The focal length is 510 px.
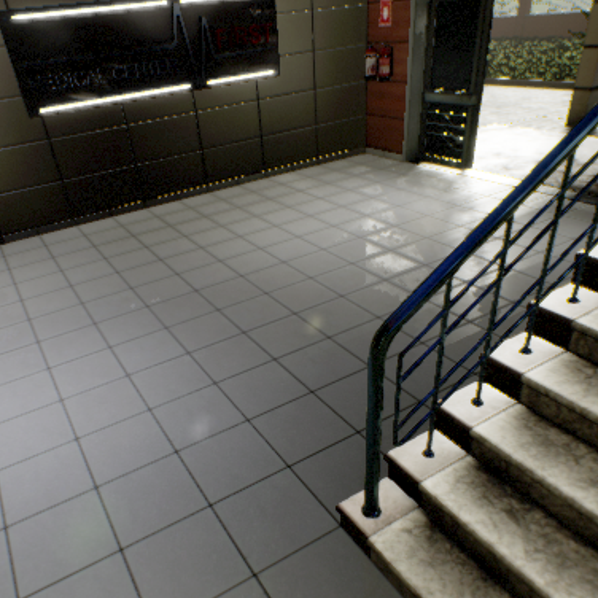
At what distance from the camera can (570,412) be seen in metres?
2.22

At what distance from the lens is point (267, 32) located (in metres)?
7.54

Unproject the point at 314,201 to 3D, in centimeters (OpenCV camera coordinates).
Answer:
(18, -127, 718)

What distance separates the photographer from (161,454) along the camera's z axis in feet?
9.73

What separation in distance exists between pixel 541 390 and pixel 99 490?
2.35 metres

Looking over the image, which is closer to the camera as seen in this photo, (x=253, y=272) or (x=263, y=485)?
(x=263, y=485)

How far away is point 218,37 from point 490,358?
6290 millimetres

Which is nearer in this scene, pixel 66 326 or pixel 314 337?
pixel 314 337

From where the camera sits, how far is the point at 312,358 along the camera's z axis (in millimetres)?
3804

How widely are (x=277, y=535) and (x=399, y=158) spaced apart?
7.26 metres

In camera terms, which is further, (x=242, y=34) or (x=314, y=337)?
(x=242, y=34)

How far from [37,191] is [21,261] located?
3.68 feet

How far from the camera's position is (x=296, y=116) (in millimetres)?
8346

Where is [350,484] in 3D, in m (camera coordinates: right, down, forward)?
(0.28, 1.02, 2.69)

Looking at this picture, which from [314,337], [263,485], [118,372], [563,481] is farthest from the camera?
[314,337]

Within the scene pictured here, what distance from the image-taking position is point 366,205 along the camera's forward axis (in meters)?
6.84

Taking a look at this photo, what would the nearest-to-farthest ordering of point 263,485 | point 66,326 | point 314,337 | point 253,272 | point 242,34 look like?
point 263,485 < point 314,337 < point 66,326 < point 253,272 < point 242,34

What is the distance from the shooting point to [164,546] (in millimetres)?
2377

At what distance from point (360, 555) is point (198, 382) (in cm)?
178

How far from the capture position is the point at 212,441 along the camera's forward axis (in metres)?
3.05

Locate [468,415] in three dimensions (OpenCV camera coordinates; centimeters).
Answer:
(78, 56, 238)

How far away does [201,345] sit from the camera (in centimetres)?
405

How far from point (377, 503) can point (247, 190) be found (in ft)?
20.6
